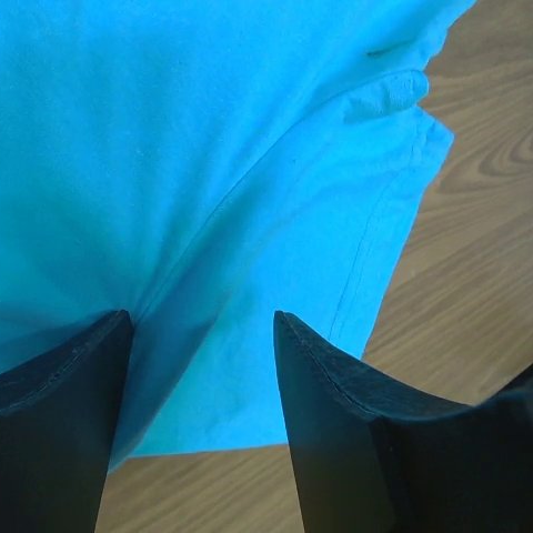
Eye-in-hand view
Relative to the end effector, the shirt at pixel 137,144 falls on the left.
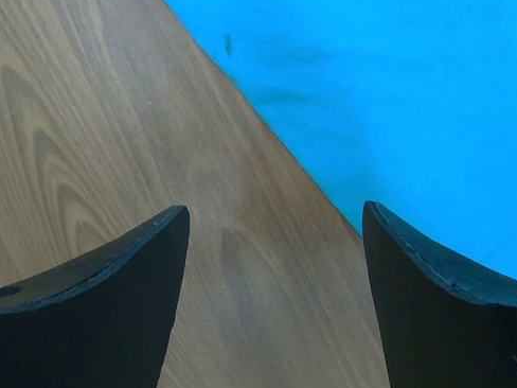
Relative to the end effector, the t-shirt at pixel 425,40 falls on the right.
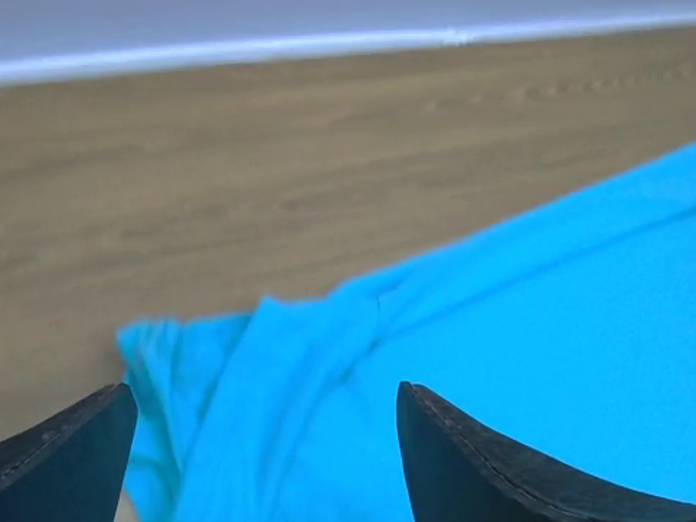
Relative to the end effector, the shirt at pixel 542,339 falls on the right.
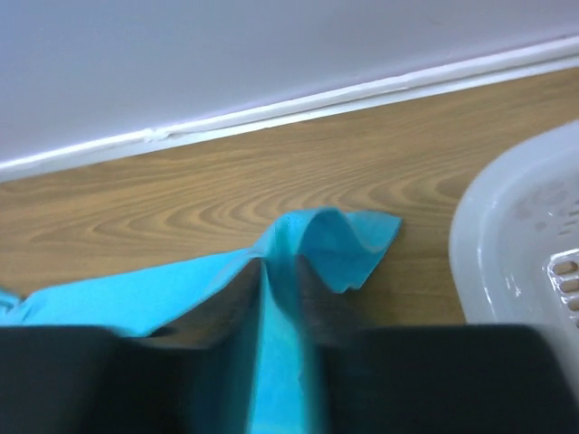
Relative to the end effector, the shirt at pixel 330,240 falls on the right.
